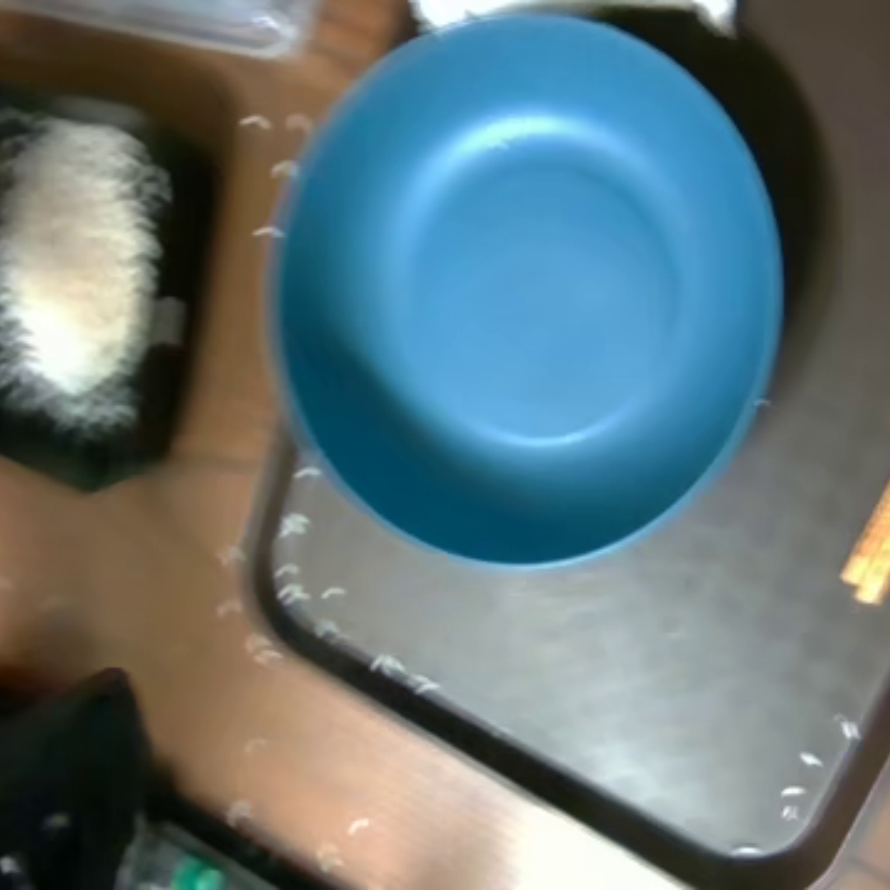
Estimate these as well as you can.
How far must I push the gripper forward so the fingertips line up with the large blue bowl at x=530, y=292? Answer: 10.1 inches.
